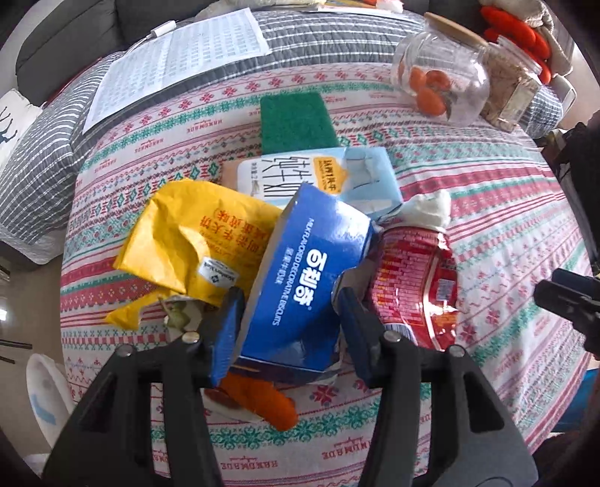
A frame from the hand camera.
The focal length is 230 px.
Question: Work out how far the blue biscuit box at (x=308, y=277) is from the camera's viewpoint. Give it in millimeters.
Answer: It's 108 millimeters away.

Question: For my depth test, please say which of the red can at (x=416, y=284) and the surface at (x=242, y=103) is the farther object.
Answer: The surface at (x=242, y=103) is farther.

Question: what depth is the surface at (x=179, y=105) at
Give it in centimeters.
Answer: The surface at (x=179, y=105) sits about 22.8 centimeters away.

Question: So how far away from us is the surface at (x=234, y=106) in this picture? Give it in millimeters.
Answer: It's 226 millimeters away.

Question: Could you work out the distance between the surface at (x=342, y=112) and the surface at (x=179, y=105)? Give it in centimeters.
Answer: I'd say 19.5 centimeters.

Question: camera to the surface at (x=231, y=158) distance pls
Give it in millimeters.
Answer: Around 197 millimeters.

